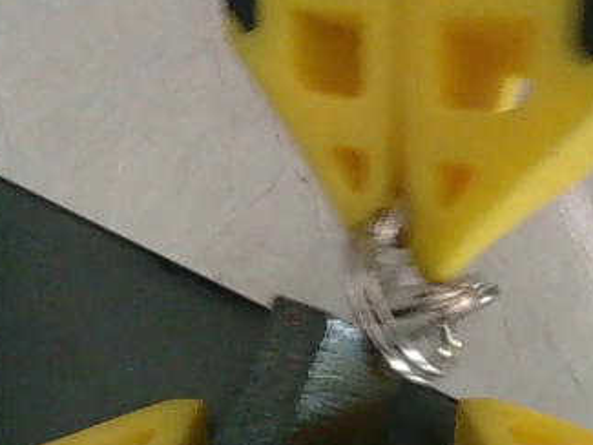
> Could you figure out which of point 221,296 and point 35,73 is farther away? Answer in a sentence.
Comparing point 221,296 with point 35,73, the object at greater depth is point 35,73.
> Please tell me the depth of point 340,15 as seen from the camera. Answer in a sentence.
Point 340,15 lies at roughly 3.3 in from the camera.
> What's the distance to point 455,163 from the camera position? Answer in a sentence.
The distance between the camera and point 455,163 comes out to 3.2 in.
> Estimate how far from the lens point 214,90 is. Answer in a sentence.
The depth of point 214,90 is 12.6 in.
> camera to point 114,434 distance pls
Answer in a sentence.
The camera sees point 114,434 at a depth of 3.2 in.
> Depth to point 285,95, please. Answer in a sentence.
The distance from the camera to point 285,95 is 3.6 in.
